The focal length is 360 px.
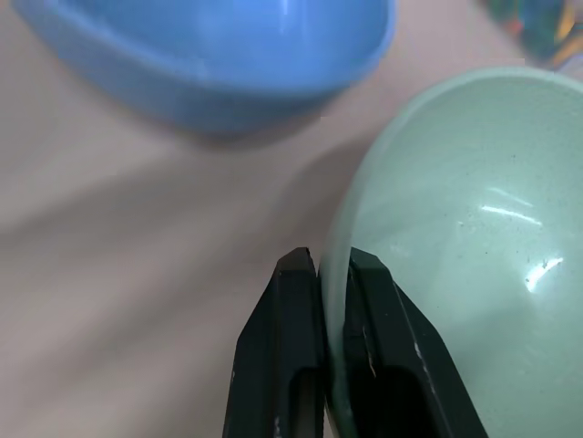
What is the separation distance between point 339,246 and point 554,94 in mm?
88

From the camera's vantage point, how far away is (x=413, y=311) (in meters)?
0.07

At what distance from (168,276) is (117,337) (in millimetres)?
24

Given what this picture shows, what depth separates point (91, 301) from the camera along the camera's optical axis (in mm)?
113

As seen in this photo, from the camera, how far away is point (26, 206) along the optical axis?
4.49 inches

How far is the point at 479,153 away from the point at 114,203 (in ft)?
0.43

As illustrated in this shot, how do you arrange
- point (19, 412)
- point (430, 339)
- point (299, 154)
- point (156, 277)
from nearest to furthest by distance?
point (430, 339), point (19, 412), point (156, 277), point (299, 154)

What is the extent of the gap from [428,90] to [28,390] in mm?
130

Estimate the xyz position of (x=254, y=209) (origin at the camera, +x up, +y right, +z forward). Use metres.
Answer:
(0.004, -0.013, 0.146)

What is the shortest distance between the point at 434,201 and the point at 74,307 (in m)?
0.12

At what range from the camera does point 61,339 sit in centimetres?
10.6

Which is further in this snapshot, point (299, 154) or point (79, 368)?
point (299, 154)

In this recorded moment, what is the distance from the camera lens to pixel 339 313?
6.8 centimetres

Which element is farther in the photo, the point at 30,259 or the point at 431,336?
the point at 30,259

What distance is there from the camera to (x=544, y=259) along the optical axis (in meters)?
0.14

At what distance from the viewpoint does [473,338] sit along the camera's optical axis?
0.431 feet

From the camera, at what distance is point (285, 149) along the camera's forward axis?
16.1 centimetres

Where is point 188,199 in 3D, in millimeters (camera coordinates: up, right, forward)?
(8, -37, 137)

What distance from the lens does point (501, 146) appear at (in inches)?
4.95

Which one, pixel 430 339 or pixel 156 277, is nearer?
pixel 430 339

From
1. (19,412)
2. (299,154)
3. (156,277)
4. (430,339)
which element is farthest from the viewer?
(299,154)

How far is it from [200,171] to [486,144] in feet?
0.34

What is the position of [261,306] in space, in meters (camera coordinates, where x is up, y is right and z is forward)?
(-0.017, -0.005, 0.069)
